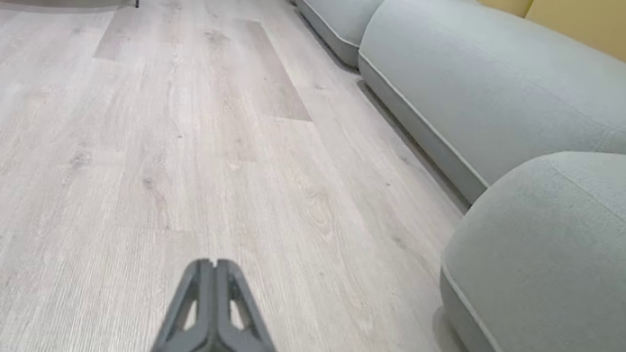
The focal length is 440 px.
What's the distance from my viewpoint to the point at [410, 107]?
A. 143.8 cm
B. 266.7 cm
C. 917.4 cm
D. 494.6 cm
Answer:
A. 143.8 cm
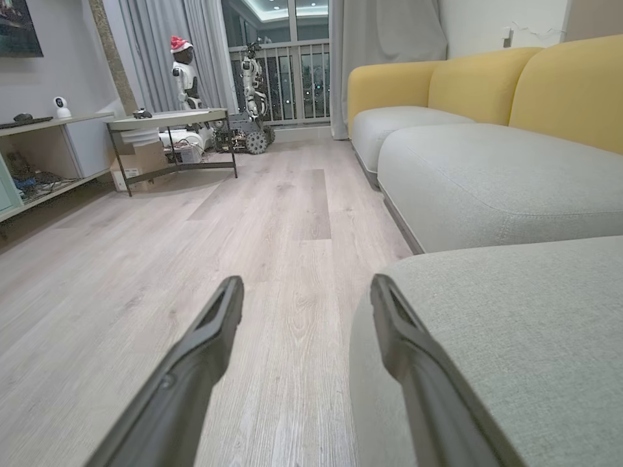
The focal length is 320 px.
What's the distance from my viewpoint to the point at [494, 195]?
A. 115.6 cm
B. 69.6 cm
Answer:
B. 69.6 cm
